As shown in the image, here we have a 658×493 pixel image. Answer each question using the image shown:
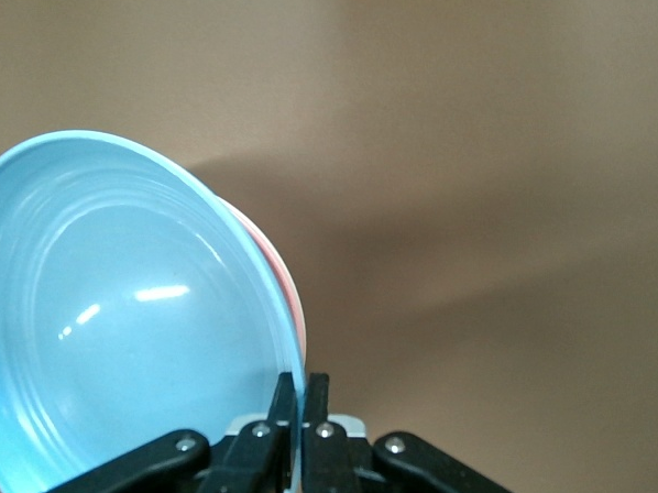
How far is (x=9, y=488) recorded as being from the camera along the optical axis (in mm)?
185

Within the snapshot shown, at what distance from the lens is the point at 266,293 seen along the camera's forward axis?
164 mm

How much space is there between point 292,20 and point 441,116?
4.13 inches

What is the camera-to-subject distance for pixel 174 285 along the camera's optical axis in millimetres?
183

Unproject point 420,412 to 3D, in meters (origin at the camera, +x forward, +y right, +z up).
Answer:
(0.281, 0.061, -0.110)

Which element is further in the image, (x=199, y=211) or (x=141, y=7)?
(x=141, y=7)

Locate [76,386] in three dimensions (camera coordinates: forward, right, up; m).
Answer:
(0.195, -0.116, -0.064)

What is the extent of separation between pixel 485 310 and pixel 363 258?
8.4cm

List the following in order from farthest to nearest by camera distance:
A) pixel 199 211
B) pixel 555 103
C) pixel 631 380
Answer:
pixel 631 380 > pixel 555 103 > pixel 199 211

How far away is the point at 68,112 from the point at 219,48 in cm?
10.8

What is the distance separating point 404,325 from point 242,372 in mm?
125

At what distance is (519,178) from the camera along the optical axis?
25.1cm

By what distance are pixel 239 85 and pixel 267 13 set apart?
0.146 ft

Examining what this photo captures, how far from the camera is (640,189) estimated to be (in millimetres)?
245

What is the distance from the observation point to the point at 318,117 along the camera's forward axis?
25.7 centimetres

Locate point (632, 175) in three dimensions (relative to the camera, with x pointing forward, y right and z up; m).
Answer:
(0.244, 0.177, 0.041)

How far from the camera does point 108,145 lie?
16.1cm

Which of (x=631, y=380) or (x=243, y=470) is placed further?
(x=631, y=380)

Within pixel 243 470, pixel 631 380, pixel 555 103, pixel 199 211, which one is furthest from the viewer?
pixel 631 380

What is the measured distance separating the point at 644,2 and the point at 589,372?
0.710ft

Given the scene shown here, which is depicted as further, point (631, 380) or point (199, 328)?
point (631, 380)

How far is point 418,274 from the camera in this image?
0.267 metres

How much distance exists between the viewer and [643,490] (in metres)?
0.274
